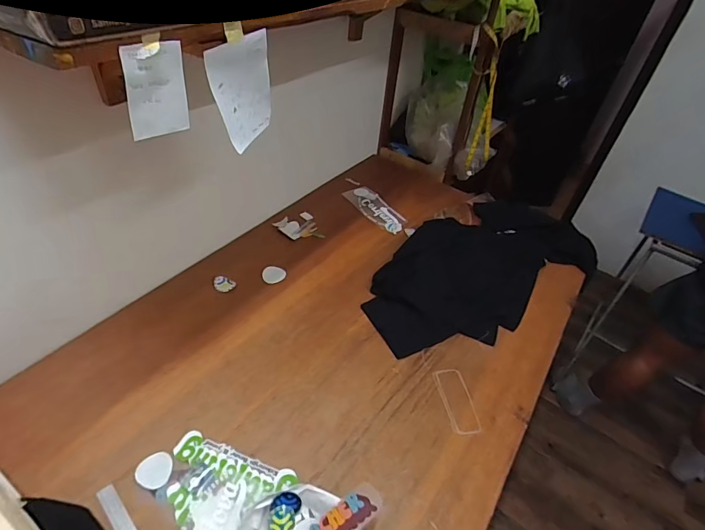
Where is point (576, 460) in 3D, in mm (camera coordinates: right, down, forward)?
(904, 788, 1677)

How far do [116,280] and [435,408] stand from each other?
815 mm

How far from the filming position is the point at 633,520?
155.1cm

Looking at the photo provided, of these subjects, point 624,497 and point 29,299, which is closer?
point 29,299

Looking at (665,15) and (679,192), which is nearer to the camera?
(679,192)

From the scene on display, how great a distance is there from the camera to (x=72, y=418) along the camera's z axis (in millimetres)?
805

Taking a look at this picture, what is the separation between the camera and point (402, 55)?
1.534 metres

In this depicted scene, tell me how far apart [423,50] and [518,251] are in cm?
89.3

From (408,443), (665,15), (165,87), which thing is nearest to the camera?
(165,87)

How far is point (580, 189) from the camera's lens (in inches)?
94.97

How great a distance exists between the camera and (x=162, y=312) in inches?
39.72

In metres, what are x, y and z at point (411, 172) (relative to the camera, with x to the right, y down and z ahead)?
(0.233, -0.364, 1.629)

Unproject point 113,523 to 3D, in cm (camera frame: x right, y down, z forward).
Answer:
(-38.7, 41.9, 67.3)

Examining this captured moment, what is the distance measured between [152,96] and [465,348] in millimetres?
843

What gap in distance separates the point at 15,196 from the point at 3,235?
83 mm

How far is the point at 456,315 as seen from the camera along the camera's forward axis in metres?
1.071

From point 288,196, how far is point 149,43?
48.47 inches

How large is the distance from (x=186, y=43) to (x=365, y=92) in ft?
3.799

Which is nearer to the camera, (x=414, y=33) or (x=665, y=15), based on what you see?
(x=414, y=33)

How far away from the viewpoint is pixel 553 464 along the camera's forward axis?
5.437ft

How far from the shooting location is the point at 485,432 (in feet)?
2.839

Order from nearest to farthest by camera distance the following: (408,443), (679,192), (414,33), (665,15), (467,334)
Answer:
1. (408,443)
2. (467,334)
3. (414,33)
4. (679,192)
5. (665,15)

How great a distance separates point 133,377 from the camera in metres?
0.880
